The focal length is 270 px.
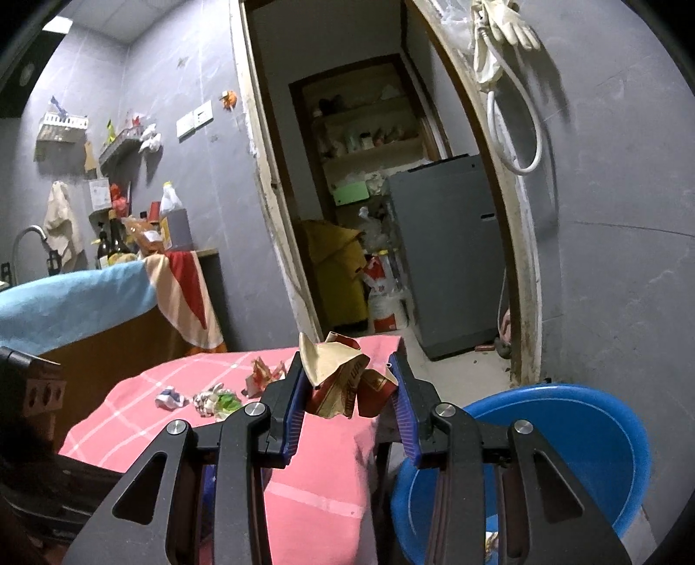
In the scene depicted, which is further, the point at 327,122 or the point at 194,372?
the point at 327,122

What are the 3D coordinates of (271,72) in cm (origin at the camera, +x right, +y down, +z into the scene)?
(-62.5, -184.9, 165.2)

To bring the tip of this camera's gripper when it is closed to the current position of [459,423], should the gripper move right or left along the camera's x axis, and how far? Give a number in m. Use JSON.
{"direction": "right", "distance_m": 0.034}

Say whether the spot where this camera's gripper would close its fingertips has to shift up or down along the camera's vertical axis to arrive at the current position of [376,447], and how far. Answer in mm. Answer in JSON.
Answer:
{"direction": "down", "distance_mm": 96}

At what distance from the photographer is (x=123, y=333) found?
0.405 meters

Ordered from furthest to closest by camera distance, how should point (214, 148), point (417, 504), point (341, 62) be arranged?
point (341, 62)
point (214, 148)
point (417, 504)

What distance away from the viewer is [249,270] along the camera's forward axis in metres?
0.804

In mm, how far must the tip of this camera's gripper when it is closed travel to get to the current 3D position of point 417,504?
215

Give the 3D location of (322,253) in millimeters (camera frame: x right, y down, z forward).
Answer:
(-147, -232, 1695)

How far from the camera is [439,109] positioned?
1.396 metres

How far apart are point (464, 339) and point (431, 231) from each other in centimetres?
50.7

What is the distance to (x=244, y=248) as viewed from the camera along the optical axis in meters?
0.790

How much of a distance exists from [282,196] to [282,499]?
0.796 metres

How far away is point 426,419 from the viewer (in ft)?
0.246

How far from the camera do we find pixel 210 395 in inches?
10.99

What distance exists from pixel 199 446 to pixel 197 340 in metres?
0.673

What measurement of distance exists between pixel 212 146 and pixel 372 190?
1248mm

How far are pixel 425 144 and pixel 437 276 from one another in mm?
1207

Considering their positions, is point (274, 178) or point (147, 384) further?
point (274, 178)

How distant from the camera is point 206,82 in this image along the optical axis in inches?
26.36

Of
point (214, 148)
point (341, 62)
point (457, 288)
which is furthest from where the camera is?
point (341, 62)

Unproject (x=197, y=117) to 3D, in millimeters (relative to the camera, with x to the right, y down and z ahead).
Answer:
(-529, -618, 704)

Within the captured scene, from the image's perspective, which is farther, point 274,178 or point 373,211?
point 373,211

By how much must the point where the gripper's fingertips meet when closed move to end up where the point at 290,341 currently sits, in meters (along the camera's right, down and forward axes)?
(-0.177, 0.130, 0.710)

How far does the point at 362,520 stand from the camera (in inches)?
4.75

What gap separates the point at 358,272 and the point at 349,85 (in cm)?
155.9

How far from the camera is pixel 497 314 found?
1.064 m
